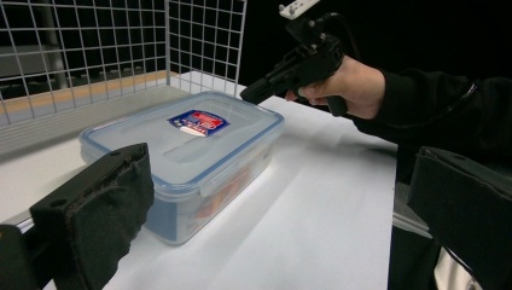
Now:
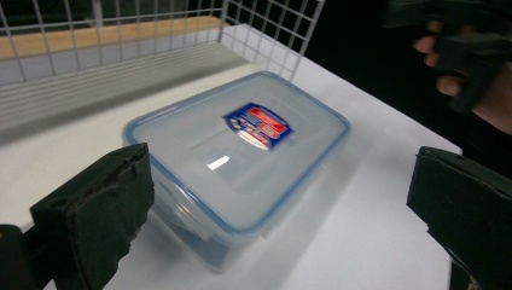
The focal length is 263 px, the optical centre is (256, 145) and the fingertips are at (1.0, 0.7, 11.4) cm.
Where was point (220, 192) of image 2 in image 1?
[163, 165]
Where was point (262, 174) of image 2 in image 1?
[200, 151]
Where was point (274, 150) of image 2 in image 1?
[211, 136]
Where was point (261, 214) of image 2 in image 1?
[198, 174]
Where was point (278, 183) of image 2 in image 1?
[214, 155]
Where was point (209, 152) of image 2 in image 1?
[154, 141]
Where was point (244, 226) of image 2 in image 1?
[183, 182]
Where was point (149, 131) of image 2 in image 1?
[103, 134]
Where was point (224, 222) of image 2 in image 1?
[164, 182]
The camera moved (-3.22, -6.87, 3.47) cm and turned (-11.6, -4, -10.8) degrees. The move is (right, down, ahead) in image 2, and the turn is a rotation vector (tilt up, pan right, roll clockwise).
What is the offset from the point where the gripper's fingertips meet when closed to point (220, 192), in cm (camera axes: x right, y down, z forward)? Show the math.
In image 1: (163, 165)
Lens distortion: small
Corrected for the turn = (163, 165) rotated by (11.6, 4, 10.8) degrees = (185, 96)
Parallax in y = 96 - 192 = -96 px
Pixels from centre = 96 - 145 = -49 px
Depth = (focal length * move down - pixels from centre * move ahead) / parallax = (263 * (-6.87) - (-49) * 3.47) / (-96) = (-1806.81 - (-170.03)) / (-96) = -1636.78 / (-96) = 17.0 cm
Right of the camera = (x - centre x) * depth / focal length = (220 - 256) * 17.0 / 263 = -2.3 cm
Down from the camera = (y - centre y) * depth / focal length = (192 - 145) * 17.0 / 263 = 3.0 cm
From the fingertips = (right, down, depth) - fingertips = (-2.3, 3.0, 17.0) - (1.0, 0.7, 11.4) = (-3.3, 2.3, 5.6) cm
Is that point where the fingertips would close? no
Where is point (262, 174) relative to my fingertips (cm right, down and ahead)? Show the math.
In image 1: (200, 151)
Lens distortion: small
Corrected for the turn = (200, 151) rotated by (11.6, 4, 10.8) degrees = (223, 89)
Parallax in y = 89 - 174 = -85 px
Pixels from centre = 89 - 145 = -56 px
Depth = (focal length * move down - pixels from centre * move ahead) / parallax = (263 * (-6.87) - (-56) * 3.47) / (-85) = (-1806.81 - (-194.32)) / (-85) = -1612.49 / (-85) = 19.0 cm
Right of the camera = (x - centre x) * depth / focal length = (262 - 256) * 19.0 / 263 = 0.4 cm
Down from the camera = (y - centre y) * depth / focal length = (174 - 145) * 19.0 / 263 = 2.1 cm
From the fingertips = (right, down, depth) - fingertips = (0.4, 2.1, 19.0) - (1.0, 0.7, 11.4) = (-0.6, 1.4, 7.6) cm
Is that point where the fingertips would close? no
